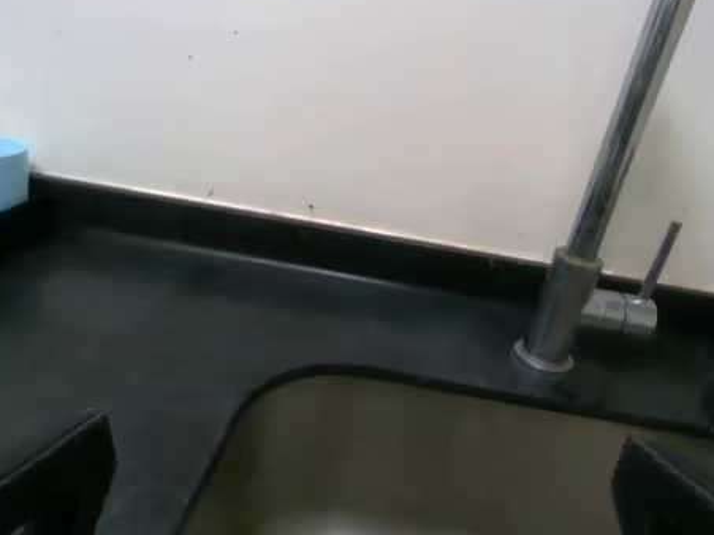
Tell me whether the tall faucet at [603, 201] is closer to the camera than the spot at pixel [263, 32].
yes

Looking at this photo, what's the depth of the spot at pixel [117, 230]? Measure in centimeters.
52.0

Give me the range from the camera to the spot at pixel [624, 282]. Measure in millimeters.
482

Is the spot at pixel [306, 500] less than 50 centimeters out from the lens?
yes

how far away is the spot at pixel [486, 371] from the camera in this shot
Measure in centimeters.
40.1

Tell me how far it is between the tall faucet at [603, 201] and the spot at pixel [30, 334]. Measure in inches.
16.5

